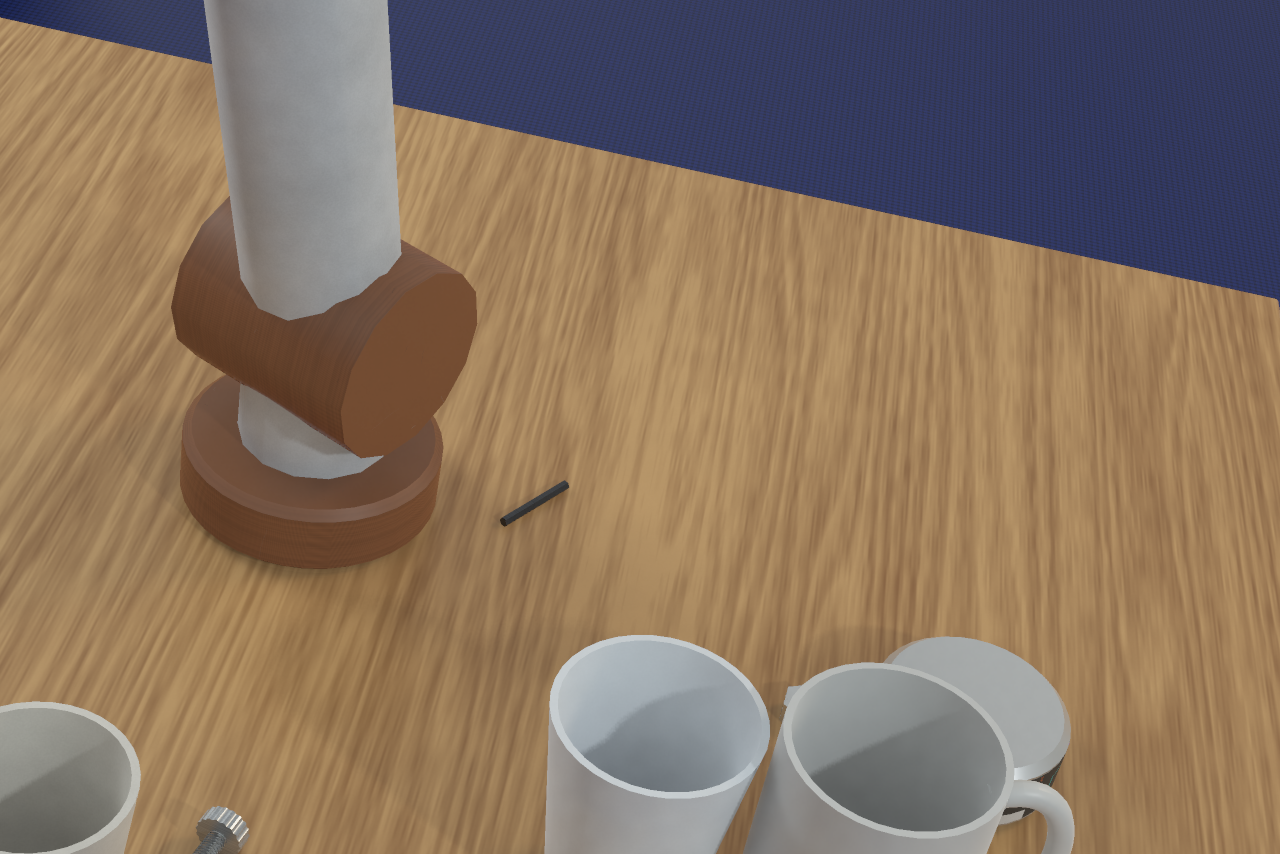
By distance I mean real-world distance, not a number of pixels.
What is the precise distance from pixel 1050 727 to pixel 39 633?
42.4cm

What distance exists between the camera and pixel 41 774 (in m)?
0.773

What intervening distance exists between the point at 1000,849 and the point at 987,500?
0.231m

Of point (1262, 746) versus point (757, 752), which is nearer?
point (757, 752)

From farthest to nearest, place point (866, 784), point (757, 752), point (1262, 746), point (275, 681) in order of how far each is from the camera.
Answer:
point (1262, 746) > point (275, 681) > point (866, 784) > point (757, 752)

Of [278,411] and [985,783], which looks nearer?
[985,783]

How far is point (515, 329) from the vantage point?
44.20 inches

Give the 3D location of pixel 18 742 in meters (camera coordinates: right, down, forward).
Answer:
(-0.220, 0.112, 0.763)

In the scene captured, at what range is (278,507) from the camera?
933mm

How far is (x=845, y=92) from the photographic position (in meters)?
3.180

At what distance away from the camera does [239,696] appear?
0.889 m

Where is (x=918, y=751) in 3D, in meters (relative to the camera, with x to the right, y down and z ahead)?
(0.106, 0.123, 0.819)

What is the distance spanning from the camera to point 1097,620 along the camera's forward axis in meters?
1.019

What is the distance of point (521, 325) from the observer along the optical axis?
3.695 ft

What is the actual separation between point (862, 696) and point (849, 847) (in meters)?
0.077

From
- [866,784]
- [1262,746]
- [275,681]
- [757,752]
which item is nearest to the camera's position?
[757,752]

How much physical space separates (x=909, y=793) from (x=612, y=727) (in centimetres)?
11.7

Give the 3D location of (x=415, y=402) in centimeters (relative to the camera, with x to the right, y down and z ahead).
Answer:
(-9.8, -1.1, 93.8)

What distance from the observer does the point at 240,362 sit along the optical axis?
0.916m

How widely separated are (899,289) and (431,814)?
484mm

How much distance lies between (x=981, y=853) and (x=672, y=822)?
0.110 m

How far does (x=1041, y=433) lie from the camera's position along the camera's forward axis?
44.48 inches
